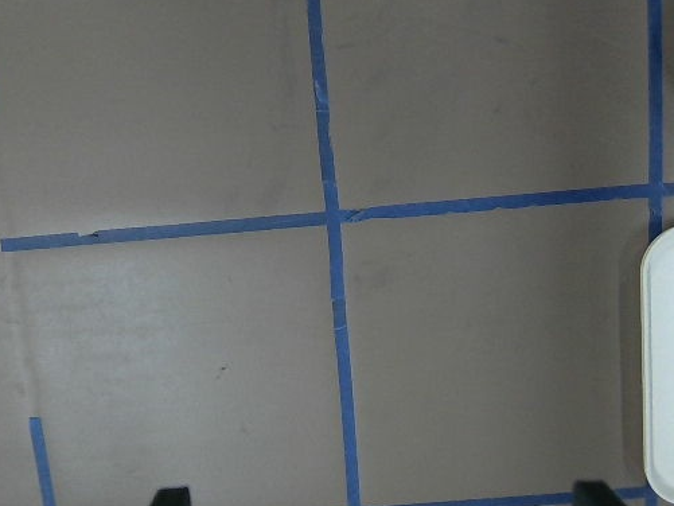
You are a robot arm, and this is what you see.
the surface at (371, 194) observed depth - 46.1 centimetres
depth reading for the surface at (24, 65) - 44.7 centimetres
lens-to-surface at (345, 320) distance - 47.4 centimetres
